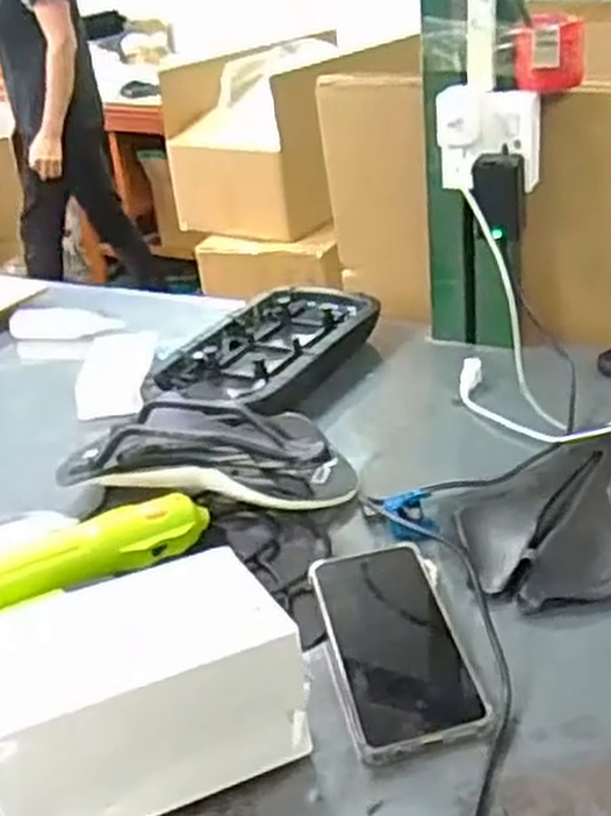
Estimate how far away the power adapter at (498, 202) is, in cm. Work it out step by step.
Edges: (500, 153), (503, 240)
Actual span parallel to the image plane ≈ 8.2 cm
Apparent span = √((503 − 500)² + (240 − 153)²) = 87 px
Focal length ≈ 920 px
Depth = focal length × actual span ÷ apparent span = 920 × 8.2 ÷ 87 = 86.7 cm
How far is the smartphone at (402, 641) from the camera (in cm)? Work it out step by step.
Edges: (364, 551), (423, 748)
Actual span parallel to the image plane ≈ 13.1 cm
Apparent span = √((423 − 364)² + (748 − 551)²) = 206 px
Depth = focal length × actual span ÷ apparent span = 920 × 13.1 ÷ 206 = 58.5 cm
